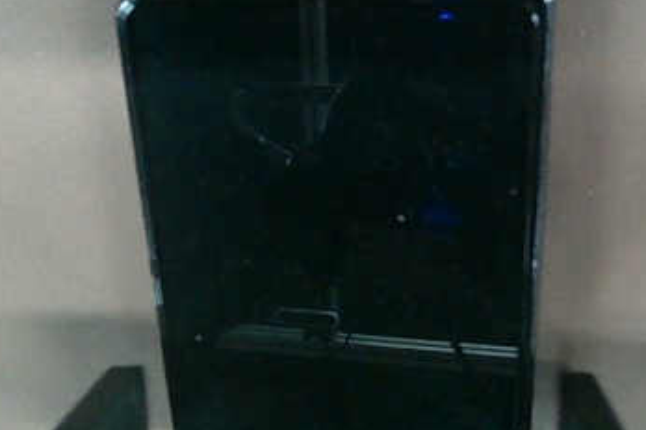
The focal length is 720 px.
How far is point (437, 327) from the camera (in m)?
0.128
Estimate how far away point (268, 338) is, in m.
0.132
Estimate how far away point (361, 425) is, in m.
0.136
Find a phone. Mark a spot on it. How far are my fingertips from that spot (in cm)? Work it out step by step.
Where the fingertips would meet: pixel (360, 390), depth ≈ 16.4 cm
Phone: pixel (338, 134), depth ≈ 11.8 cm
Ahead = object depth - fingertip depth = 11.8 - 16.4 = -4.6 cm
Right of the fingertips ≈ 0.0 cm
Down from the fingertips ≈ -5.9 cm
Distance = √(ahead² + right² + down²) = √((-4.6)² + 0.0² + (-5.9)²) = 7.5 cm
